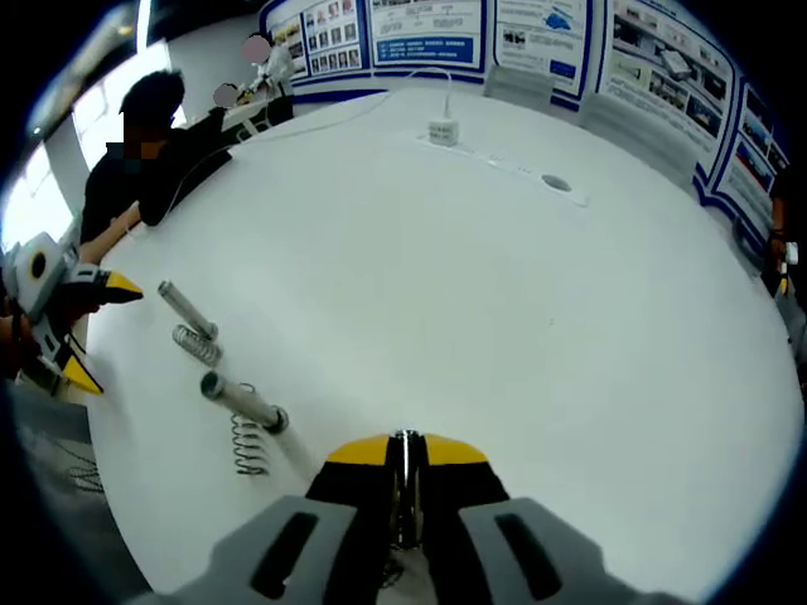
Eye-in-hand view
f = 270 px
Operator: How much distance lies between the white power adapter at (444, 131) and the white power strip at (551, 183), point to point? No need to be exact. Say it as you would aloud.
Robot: six inches
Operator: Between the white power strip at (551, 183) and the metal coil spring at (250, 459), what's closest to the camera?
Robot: the metal coil spring
